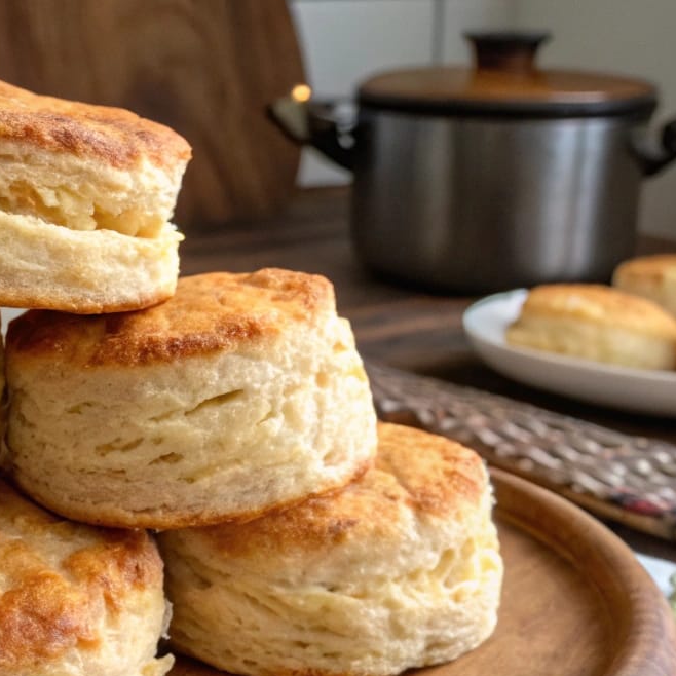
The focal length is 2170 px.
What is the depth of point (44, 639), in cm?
70.1
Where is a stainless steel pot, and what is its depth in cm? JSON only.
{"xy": [495, 166], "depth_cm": 122.6}
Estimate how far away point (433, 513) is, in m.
0.770
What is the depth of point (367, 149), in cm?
127.6
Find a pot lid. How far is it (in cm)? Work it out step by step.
Location: (509, 86)
Edge pixels: (359, 86), (654, 89)
Span in the image = sqrt((654 - 359)^2 + (89 - 86)^2) = 295 px
Physical span: about 16.9 cm
Depth = focal length * physical span / span in the image = 2170 * 16.9 / 295 = 124.3 cm
